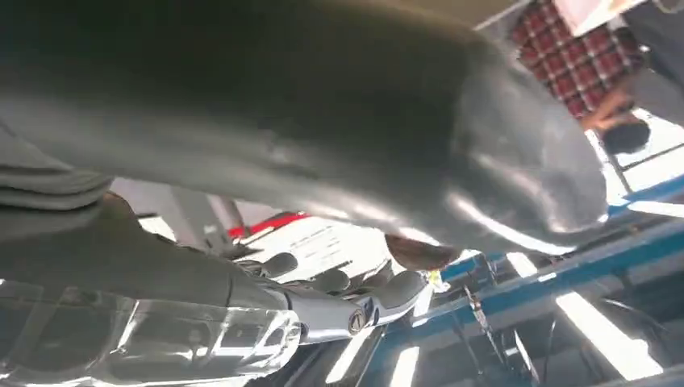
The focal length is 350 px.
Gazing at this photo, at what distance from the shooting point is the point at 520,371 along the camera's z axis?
1.921 metres
